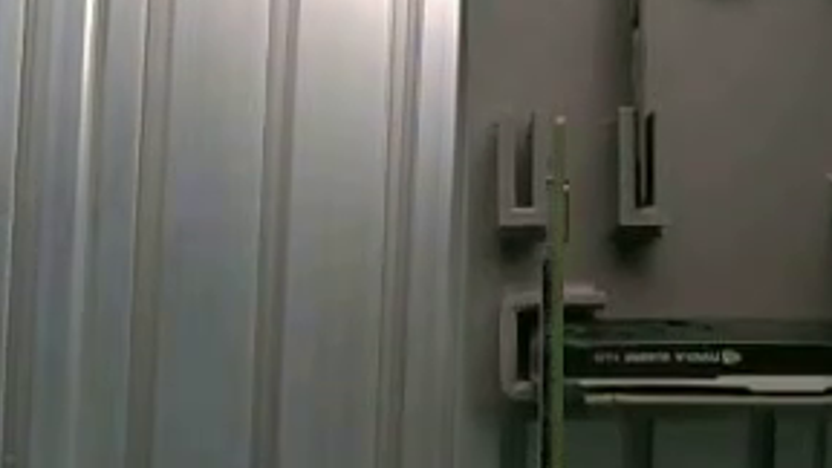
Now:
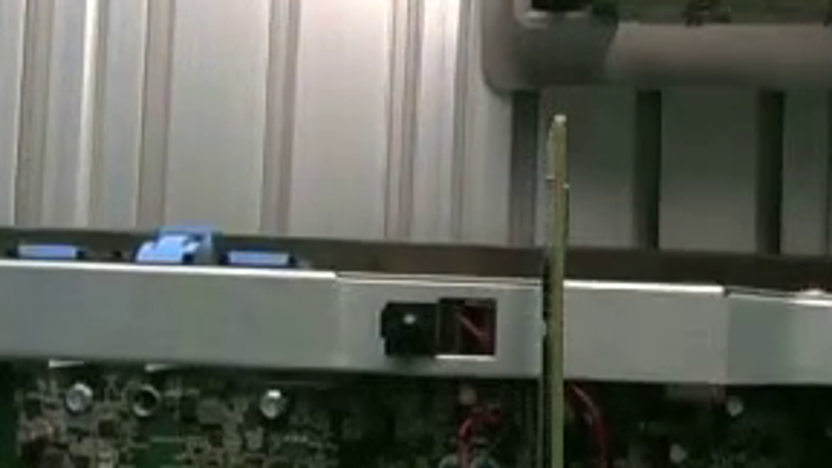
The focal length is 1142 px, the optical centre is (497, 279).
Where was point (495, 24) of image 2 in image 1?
[481, 364]
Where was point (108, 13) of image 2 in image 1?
[91, 341]
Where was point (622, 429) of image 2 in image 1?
out of view
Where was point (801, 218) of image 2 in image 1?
out of view
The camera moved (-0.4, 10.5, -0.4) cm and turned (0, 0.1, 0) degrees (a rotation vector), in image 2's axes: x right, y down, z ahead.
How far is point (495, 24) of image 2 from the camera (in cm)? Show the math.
Match in image 1: (481, 364)
Lens distortion: small
Corrected for the turn = (481, 364) rotated by (0, -0.1, 0) degrees = (479, 364)
Parallax in y = 364 - 24 = 340 px
Pixels from centre = 364 - 279 = 85 px
Depth = (focal length * move down - pixels from centre * move ahead) / parallax = (1142 * 10.5 - 85 * (-0.4)) / 340 = (11991 - (-34)) / 340 = 12025 / 340 = 35.4 cm
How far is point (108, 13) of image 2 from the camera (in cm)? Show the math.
Match in image 1: (91, 341)
Lens distortion: small
Corrected for the turn = (91, 341) rotated by (0, -0.1, 0) degrees = (89, 341)
Parallax in y = 341 - 13 = 328 px
Pixels from centre = 341 - 279 = 62 px
Depth = (focal length * move down - pixels from centre * move ahead) / parallax = (1142 * 10.5 - 62 * (-0.4)) / 328 = (11991 - (-24.8)) / 328 = 12015.8 / 328 = 36.6 cm
